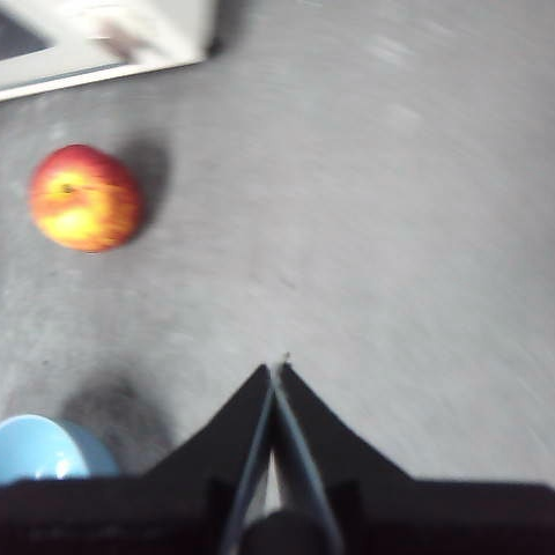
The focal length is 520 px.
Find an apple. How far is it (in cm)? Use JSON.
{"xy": [86, 201], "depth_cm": 35.4}
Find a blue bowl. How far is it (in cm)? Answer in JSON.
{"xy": [29, 445], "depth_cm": 36.9}
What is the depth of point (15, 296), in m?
0.450
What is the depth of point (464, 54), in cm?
31.2
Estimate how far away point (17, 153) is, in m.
0.481
